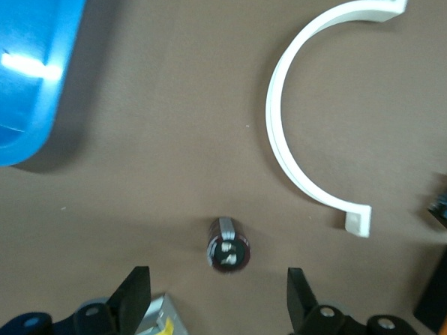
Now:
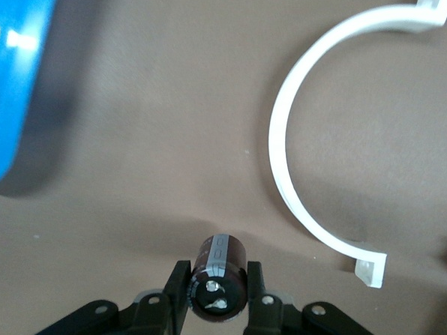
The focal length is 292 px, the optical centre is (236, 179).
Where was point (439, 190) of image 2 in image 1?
[411, 154]
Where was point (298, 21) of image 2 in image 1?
[285, 15]
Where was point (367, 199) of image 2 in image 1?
[352, 164]
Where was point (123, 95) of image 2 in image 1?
[139, 80]
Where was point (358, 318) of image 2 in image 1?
[351, 271]
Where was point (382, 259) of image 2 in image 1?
[367, 211]
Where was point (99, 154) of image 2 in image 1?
[119, 132]
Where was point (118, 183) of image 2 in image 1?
[136, 157]
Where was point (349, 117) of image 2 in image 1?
[331, 93]
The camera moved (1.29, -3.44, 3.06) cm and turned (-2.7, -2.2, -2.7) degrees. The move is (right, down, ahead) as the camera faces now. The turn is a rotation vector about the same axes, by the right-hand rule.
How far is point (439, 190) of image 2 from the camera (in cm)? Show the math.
Same point in image 1: (411, 154)
Lens distortion: small
Without the rotation = (411, 154) rotated by (2.7, 2.2, 2.7) degrees = (429, 148)
Disparity in y = 148 − 190 = -42 px
Pixels from centre = 148 − 179 = -31 px
Depth = (focal length × move down − pixels from centre × move ahead) / disparity = (292 × (-3.44) − (-31) × 3.06) / (-42) = (-1004.48 − (-94.86)) / (-42) = -909.62 / (-42) = 21.7 cm
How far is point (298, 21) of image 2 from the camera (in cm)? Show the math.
Same point in image 1: (285, 15)
Lens distortion: small
Without the rotation = (285, 15) rotated by (2.7, 2.2, 2.7) degrees = (306, -2)
Disparity in y = -2 − 21 = -23 px
Pixels from centre = -2 − 179 = -181 px
Depth = (focal length × move down − pixels from centre × move ahead) / disparity = (292 × (-3.44) − (-181) × 3.06) / (-23) = (-1004.48 − (-553.86)) / (-23) = -450.62 / (-23) = 19.6 cm
